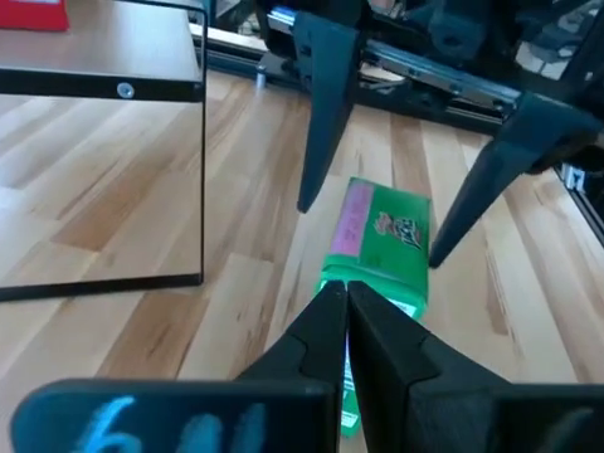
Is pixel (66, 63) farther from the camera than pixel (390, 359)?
Yes.
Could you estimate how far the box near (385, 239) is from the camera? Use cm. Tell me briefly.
16.8 centimeters.
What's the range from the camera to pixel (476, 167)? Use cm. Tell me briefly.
About 17.0 centimeters.
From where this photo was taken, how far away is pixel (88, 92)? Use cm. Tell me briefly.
Maybe 18.7 centimeters.
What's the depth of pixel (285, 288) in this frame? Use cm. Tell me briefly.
It's roughly 30.2 centimeters from the lens.
